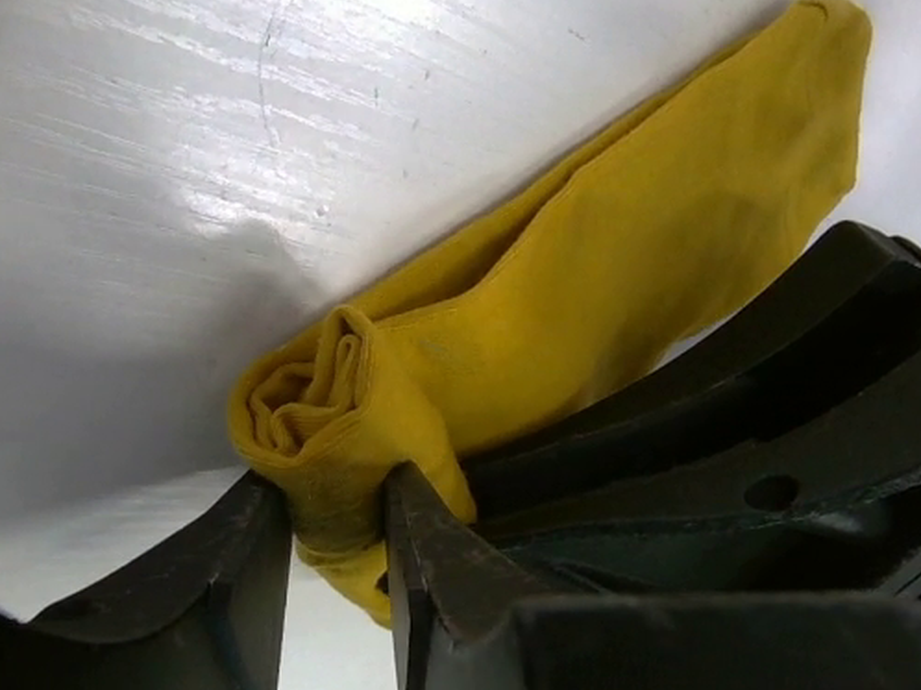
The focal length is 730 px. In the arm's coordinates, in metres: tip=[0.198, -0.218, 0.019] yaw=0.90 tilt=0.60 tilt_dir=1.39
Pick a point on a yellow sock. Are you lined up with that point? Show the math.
Yellow sock: at (563, 287)
Going straight down, the gripper lands at: (337, 470)
Gap right in the picture ≈ 0.063 m
Gap up in the picture ≈ 0.022 m
Picture right, in the arm's axes = (cos(yaw), sin(yaw)) = (cos(0.90), sin(0.90)) = (0.622, 0.783)
Picture up, in the arm's axes = (-sin(yaw), cos(yaw)) = (-0.783, 0.622)
Move = gap right × picture right + gap up × picture up = 0.063 × (0.622, 0.783) + 0.022 × (-0.783, 0.622) = (0.022, 0.063) m
Goal = tip + move = (0.198, -0.218) + (0.022, 0.063) = (0.220, -0.155) m
Distance to move = √(0.022² + 0.063²) = 0.067 m
Lined up (within 0.02 m)? 0.067 ≥ 0.02, so no
